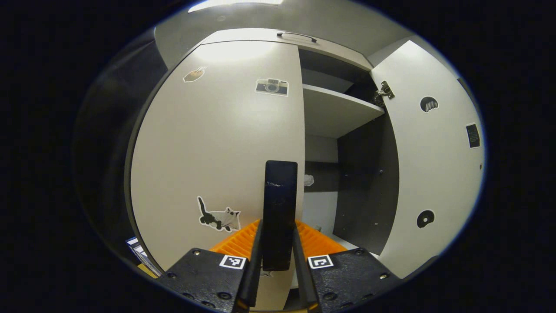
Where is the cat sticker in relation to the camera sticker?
The cat sticker is below the camera sticker on the left cabinet door.
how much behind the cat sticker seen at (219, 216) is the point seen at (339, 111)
approximately 16.4 cm
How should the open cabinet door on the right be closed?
Push it gently around on its hinge until it is shut, keeping the gripper clear of the gap.
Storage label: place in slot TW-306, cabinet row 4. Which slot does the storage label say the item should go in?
TW-306
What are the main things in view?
A cabinet, doors, stickers and a gripper
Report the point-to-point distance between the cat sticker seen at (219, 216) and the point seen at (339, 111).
approximately 34.3 cm
